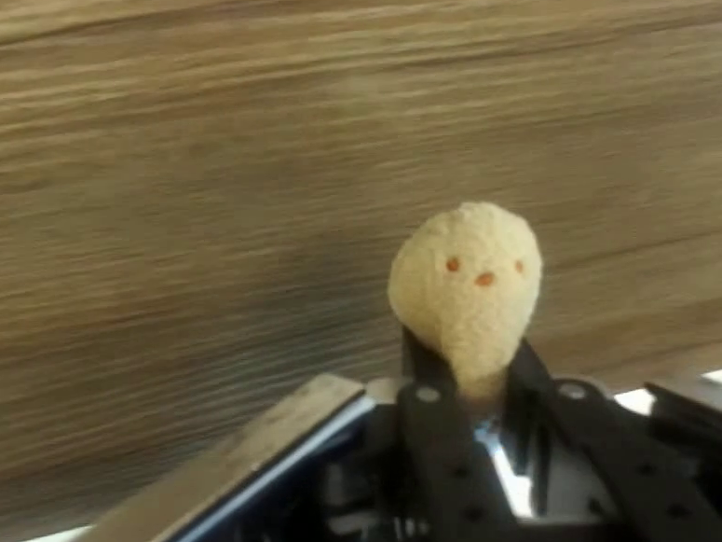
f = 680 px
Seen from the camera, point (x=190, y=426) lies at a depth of 23.4 centimeters.
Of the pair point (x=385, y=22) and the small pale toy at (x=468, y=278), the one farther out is point (x=385, y=22).
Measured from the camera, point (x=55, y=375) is 21.2 centimeters away.
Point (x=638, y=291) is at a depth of 25.6 centimeters.
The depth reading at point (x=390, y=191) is 21.3 centimeters.
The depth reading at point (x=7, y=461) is 22.2 centimeters.
